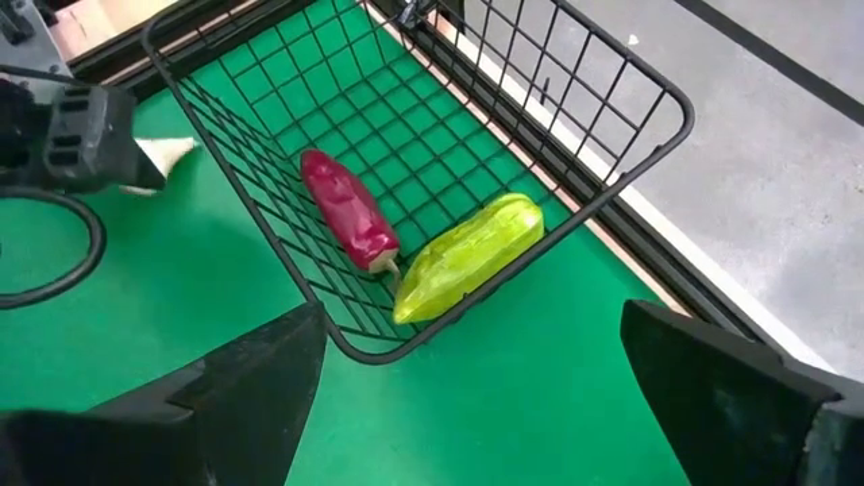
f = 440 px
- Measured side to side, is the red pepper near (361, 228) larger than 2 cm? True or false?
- true
